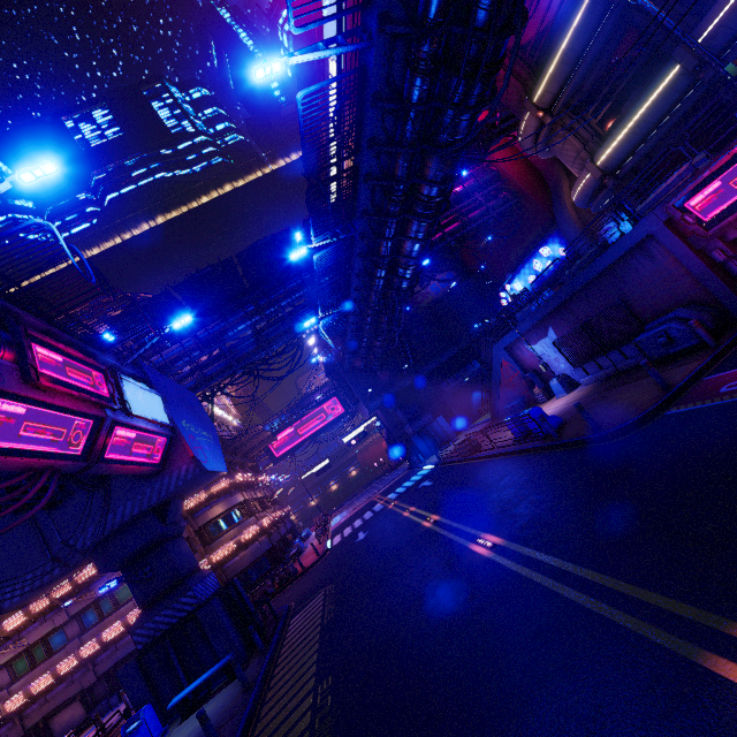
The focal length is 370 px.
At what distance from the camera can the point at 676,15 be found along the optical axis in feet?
45.3

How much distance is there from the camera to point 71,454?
10.4 meters

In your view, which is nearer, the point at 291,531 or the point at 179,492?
the point at 179,492

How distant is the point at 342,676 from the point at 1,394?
10.1 meters

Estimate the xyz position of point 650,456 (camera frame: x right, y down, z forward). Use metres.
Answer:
(6.63, 2.07, 8.67)

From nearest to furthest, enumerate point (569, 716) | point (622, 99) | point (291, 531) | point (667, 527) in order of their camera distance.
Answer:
point (569, 716) < point (667, 527) < point (622, 99) < point (291, 531)

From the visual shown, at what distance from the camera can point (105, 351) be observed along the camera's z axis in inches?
546

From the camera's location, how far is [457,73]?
10.5m

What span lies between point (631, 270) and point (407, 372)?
25.8m

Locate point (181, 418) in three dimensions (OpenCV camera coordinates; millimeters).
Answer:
(-9030, 2417, 17781)

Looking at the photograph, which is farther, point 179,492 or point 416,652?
point 179,492

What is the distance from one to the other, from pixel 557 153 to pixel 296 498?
7053 centimetres

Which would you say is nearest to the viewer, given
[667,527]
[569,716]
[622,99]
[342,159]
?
[569,716]

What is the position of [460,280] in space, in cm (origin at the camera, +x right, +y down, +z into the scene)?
(1138, -1095, 4581)

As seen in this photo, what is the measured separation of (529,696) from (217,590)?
16.8 m

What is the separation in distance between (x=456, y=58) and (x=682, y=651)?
13.3 m

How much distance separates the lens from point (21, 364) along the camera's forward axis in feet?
28.1

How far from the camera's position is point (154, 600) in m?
15.7

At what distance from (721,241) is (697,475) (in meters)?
9.29

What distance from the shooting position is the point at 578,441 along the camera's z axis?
1246 centimetres

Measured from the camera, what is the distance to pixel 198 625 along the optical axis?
14.9 m

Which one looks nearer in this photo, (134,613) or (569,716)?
(569,716)

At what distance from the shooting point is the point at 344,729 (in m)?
6.98
